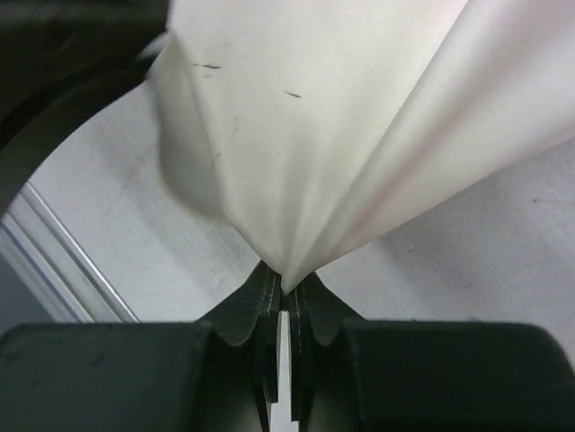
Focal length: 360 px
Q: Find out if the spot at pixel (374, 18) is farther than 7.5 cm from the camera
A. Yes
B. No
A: A
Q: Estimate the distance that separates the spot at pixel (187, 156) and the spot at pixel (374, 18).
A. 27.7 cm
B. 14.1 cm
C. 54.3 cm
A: B
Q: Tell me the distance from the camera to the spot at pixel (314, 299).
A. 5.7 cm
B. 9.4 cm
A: B
